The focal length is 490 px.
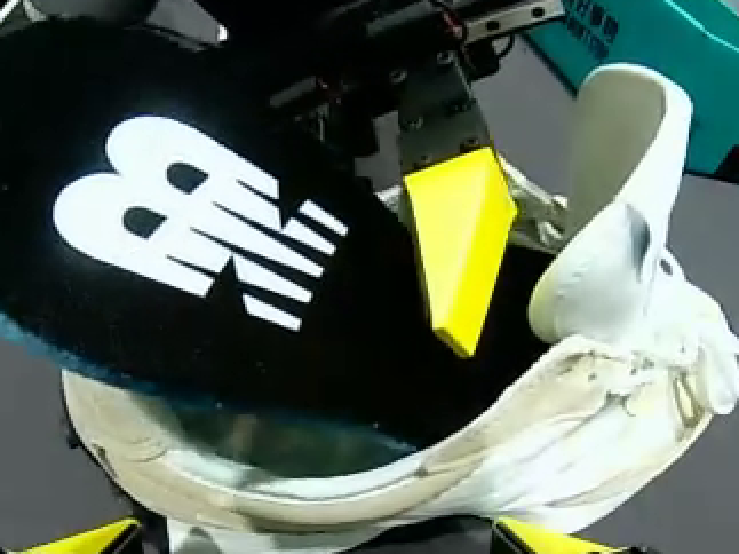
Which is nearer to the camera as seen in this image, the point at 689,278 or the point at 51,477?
the point at 51,477

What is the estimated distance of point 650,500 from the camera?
19.8 centimetres

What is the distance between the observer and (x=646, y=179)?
85 millimetres

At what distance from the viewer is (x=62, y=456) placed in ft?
0.56

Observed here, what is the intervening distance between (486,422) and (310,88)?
111 millimetres

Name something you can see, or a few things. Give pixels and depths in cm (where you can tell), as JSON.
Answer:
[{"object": "shoe", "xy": [536, 426], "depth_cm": 11.4}, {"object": "insole", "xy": [191, 241]}]

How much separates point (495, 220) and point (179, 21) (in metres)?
0.45

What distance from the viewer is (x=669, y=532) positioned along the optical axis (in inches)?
7.44

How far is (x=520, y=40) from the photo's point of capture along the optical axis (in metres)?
0.48

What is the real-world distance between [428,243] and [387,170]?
21.0cm

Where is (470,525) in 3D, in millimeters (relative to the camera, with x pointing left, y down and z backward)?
(-45, 102, -182)

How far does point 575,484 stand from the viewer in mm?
150

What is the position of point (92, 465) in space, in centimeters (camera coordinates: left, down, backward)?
(11.8, 7.8, -17.1)

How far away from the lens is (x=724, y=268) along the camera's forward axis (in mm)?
316

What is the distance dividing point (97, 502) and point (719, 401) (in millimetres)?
270

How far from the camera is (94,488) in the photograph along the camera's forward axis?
0.542ft

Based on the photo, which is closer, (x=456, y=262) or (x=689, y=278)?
(x=456, y=262)

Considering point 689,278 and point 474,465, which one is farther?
point 689,278
